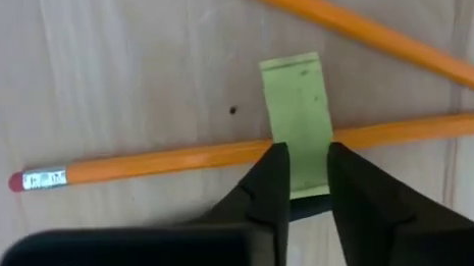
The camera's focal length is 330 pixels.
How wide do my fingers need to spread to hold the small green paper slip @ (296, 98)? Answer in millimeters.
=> 19 millimeters
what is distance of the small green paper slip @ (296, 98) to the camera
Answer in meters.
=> 0.105 meters
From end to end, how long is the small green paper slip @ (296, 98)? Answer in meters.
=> 0.046 meters
